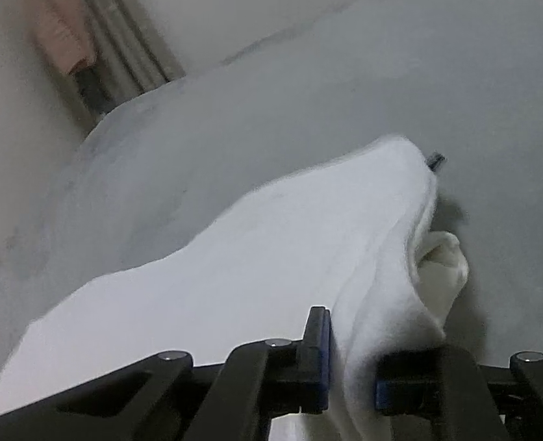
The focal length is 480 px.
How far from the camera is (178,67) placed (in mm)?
2376

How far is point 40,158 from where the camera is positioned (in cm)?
205.7

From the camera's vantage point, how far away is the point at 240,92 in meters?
0.830

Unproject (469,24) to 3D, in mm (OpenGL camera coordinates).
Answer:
(243, 249, -536)

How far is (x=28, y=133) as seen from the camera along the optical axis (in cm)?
202.5

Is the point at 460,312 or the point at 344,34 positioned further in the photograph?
the point at 344,34

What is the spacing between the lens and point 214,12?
2308mm

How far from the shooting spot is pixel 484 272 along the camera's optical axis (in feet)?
0.682

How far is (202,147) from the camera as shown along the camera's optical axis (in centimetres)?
64.0

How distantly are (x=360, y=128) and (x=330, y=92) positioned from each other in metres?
0.153

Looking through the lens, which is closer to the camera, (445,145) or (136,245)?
(445,145)

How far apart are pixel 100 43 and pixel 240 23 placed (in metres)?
0.722

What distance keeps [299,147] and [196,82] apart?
2.656 feet

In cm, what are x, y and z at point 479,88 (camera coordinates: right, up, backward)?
(17.3, 11.3, -37.1)

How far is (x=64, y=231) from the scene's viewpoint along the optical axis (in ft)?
2.228

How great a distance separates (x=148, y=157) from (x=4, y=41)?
1.870 m

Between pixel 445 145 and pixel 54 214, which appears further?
pixel 54 214

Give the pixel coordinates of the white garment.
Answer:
[275, 250]
